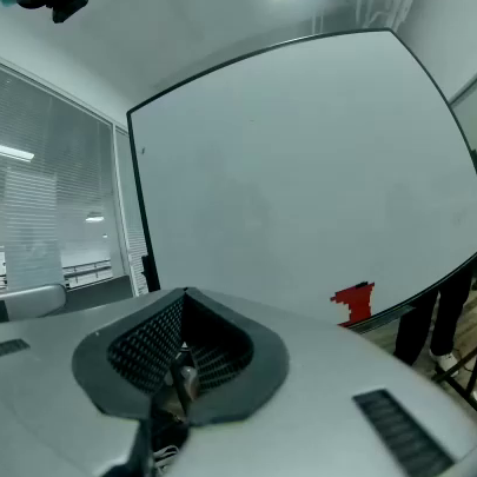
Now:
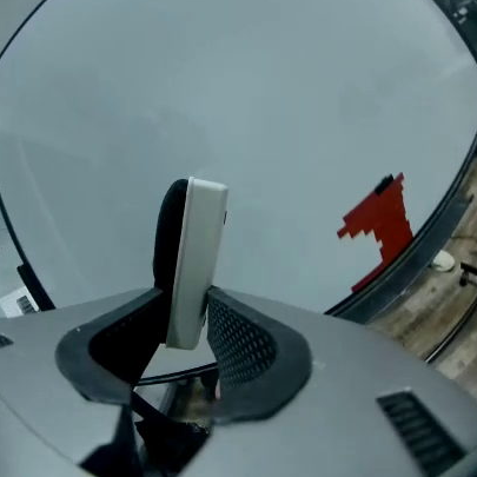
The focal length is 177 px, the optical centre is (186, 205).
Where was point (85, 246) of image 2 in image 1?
[208, 262]
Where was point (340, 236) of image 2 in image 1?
[331, 300]
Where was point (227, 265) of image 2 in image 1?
[279, 295]
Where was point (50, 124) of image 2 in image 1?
[209, 187]
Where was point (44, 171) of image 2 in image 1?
[196, 211]
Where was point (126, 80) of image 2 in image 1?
[265, 192]
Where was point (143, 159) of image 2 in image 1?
[260, 235]
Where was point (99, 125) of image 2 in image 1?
[243, 208]
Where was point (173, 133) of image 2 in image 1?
[279, 231]
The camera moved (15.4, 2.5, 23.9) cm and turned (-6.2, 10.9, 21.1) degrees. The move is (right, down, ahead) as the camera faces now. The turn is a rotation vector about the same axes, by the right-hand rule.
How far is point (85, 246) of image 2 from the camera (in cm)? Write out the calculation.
In image 1: (208, 262)
Lens distortion: too large to triangulate
Estimated depth ≈ 22.7 cm
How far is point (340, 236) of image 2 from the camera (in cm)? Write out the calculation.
In image 1: (331, 300)
Lens distortion: too large to triangulate
Estimated depth ≈ 15.3 cm
